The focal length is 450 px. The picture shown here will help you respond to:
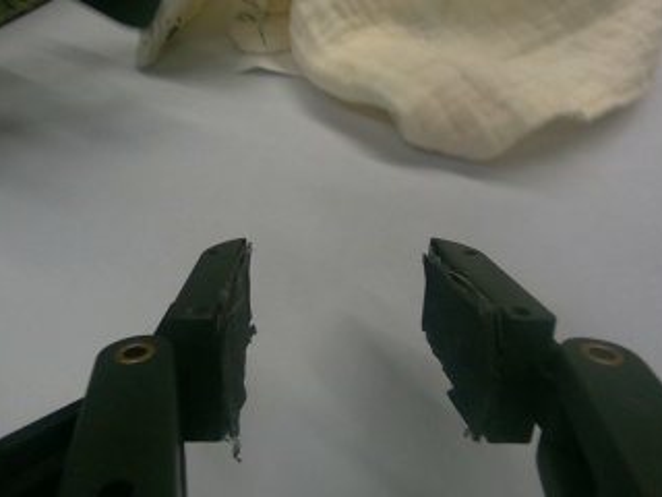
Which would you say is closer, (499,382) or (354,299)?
(499,382)

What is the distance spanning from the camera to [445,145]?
17.2cm

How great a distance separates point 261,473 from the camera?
11.4 cm

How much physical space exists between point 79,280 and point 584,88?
0.197 m

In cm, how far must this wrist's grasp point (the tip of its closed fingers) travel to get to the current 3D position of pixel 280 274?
4.0

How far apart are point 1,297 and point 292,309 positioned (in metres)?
0.104

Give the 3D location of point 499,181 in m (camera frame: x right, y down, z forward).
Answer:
(0.060, -0.024, 0.166)

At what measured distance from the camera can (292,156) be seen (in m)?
0.182

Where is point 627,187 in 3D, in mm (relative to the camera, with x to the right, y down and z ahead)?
(101, -21, 161)

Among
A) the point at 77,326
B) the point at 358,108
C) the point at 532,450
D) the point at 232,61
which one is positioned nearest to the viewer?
the point at 532,450

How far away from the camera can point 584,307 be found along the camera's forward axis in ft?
0.443

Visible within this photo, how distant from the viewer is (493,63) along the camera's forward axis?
17.4 cm

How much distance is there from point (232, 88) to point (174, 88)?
0.030 m

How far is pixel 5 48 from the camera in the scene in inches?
10.02

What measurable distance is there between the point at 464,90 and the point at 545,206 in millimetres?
49

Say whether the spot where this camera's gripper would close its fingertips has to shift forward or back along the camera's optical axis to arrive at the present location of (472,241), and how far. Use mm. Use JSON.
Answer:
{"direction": "forward", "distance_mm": 39}

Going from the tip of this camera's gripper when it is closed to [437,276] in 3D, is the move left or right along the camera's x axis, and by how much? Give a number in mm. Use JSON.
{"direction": "right", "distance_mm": 21}

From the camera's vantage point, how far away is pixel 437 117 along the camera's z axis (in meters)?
0.166

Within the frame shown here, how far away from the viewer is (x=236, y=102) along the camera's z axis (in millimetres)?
206

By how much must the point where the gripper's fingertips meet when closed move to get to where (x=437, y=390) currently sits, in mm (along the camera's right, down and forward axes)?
(28, 32, 11)

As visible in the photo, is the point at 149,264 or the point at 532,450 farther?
the point at 149,264

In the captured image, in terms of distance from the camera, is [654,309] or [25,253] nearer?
[654,309]

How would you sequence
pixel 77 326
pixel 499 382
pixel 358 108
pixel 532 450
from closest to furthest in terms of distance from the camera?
pixel 499 382, pixel 532 450, pixel 77 326, pixel 358 108

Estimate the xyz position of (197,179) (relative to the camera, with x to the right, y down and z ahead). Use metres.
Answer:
(-0.054, -0.028, 0.178)

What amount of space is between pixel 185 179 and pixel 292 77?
7.7 centimetres

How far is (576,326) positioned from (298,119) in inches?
5.16

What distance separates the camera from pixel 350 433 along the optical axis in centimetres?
11.8
